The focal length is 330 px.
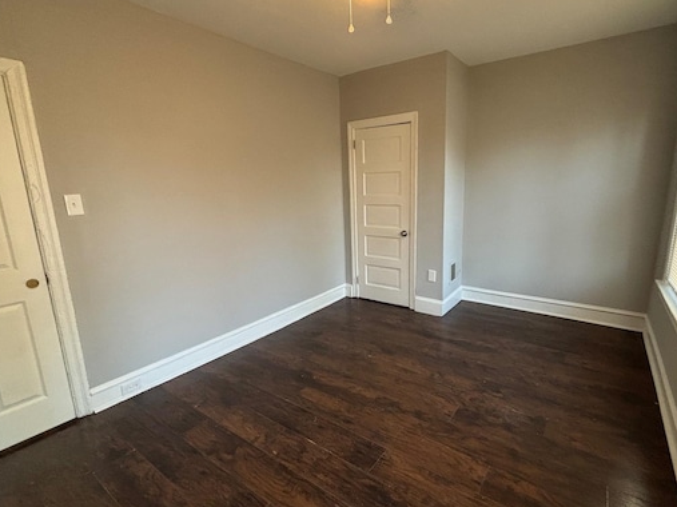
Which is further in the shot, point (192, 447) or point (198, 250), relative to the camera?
point (198, 250)

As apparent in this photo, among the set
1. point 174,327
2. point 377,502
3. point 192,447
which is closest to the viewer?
point 377,502

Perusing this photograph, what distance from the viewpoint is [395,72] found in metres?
3.29

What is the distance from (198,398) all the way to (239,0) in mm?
2628

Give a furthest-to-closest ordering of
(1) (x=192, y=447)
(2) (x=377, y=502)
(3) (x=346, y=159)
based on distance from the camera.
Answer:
(3) (x=346, y=159)
(1) (x=192, y=447)
(2) (x=377, y=502)

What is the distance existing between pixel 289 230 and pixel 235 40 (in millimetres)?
1640

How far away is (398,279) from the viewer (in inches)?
148

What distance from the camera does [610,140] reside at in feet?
9.06

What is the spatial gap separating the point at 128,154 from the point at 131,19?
0.84 meters

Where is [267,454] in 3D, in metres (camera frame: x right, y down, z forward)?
(-0.37, 1.08, 1.82)

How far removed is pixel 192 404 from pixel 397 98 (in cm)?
317

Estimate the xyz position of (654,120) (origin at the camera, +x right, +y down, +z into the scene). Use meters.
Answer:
(2.60, -1.09, 2.55)

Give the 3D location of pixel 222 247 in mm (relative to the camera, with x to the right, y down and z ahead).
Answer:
(-948, -48, 2878)

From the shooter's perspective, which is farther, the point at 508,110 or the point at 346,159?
the point at 346,159

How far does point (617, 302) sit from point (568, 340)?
0.69 metres

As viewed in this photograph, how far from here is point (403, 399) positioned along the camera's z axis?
2.18m

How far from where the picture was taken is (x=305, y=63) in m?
3.31

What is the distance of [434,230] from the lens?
11.0ft

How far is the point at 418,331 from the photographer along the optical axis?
10.3 ft

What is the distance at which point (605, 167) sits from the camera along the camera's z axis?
282 cm

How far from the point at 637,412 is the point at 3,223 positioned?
372 cm

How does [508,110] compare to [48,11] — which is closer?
[48,11]

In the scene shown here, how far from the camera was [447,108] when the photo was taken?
10.1ft
